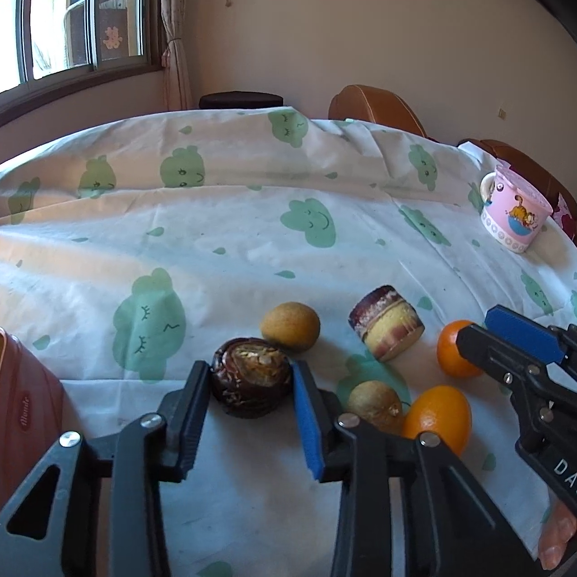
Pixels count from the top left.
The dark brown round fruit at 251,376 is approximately three centimetres in width.
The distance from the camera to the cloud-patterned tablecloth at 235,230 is twenty centimetres.
